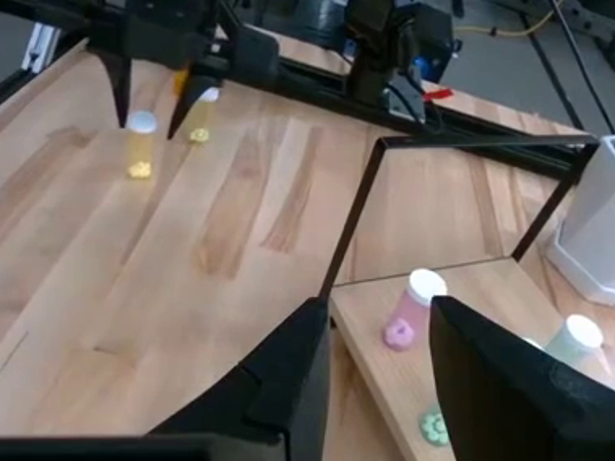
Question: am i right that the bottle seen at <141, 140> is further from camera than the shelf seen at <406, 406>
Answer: yep

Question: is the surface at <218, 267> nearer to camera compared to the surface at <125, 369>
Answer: nope

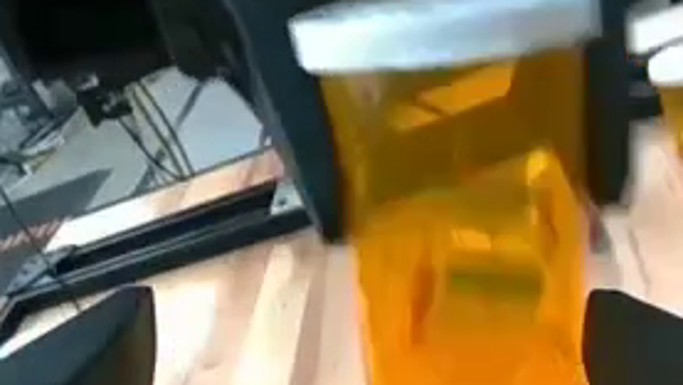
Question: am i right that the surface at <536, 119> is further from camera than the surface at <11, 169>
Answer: nope

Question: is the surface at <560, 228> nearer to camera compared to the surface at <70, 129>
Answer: yep

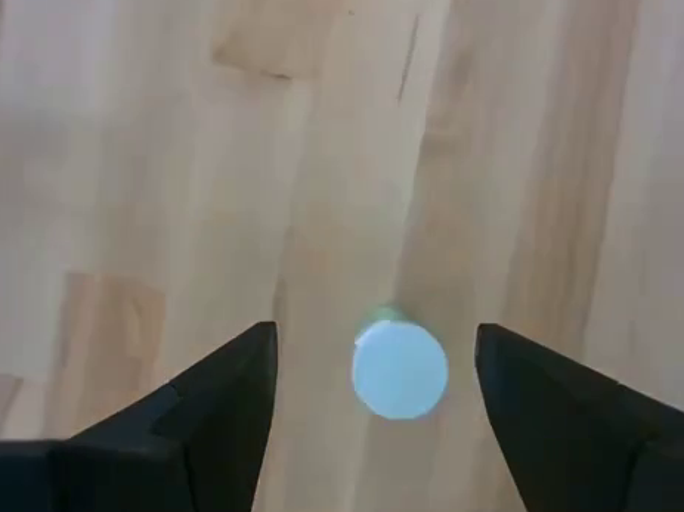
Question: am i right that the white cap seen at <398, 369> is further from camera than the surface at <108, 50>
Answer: nope

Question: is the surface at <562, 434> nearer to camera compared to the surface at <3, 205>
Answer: yep

